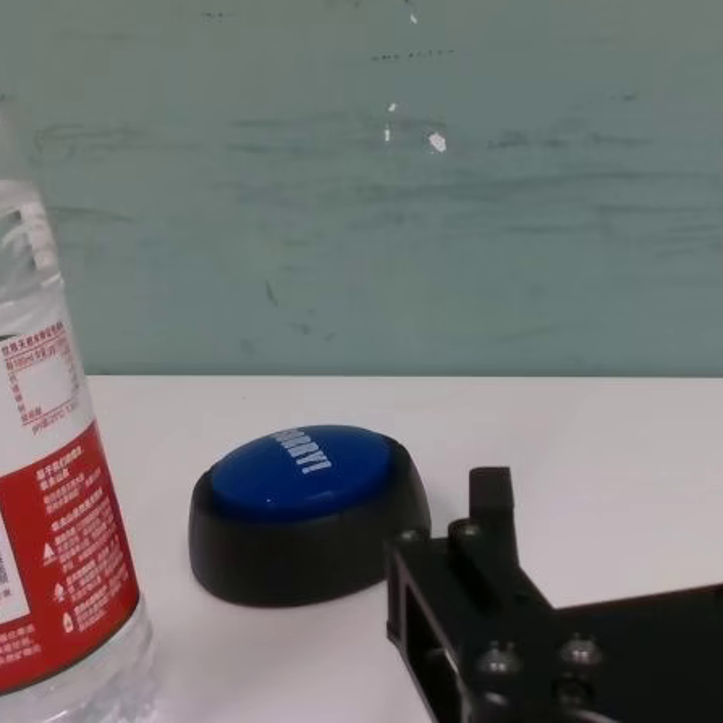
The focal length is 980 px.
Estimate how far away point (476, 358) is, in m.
0.519
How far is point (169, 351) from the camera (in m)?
0.571
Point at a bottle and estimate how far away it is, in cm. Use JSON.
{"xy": [38, 618], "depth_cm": 23.4}
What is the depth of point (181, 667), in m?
0.302
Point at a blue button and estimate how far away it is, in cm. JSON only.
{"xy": [301, 473], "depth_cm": 33.5}
